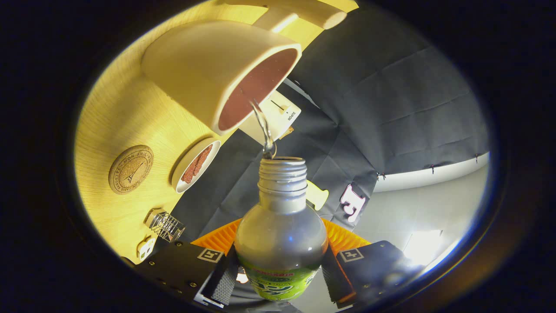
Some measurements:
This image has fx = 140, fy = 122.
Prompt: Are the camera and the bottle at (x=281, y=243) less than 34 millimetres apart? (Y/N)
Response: N

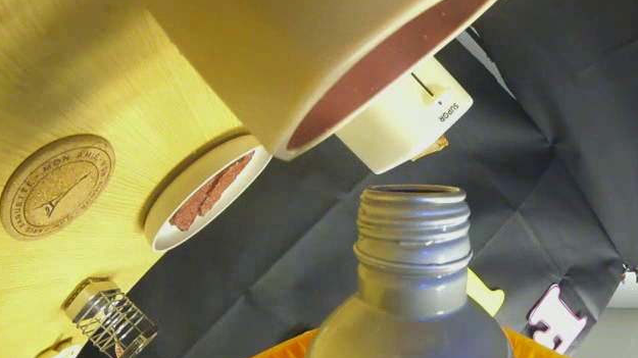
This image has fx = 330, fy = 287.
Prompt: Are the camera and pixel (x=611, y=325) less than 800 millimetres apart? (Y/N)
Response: N

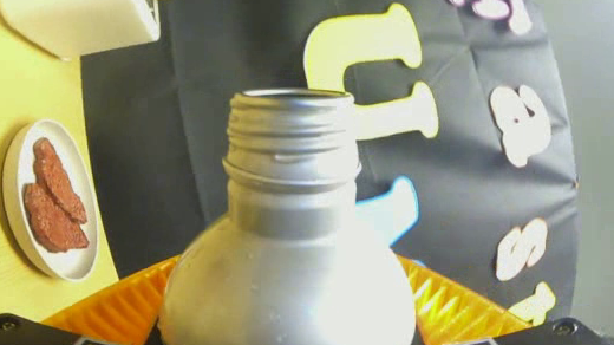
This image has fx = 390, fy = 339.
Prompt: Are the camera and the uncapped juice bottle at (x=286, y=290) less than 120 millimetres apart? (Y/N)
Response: Y

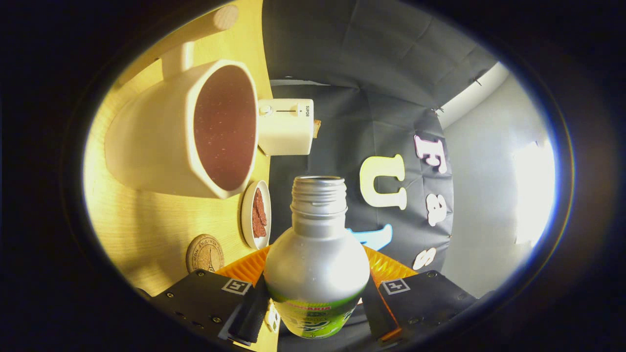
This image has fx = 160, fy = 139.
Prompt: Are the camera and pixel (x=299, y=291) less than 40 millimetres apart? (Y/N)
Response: N

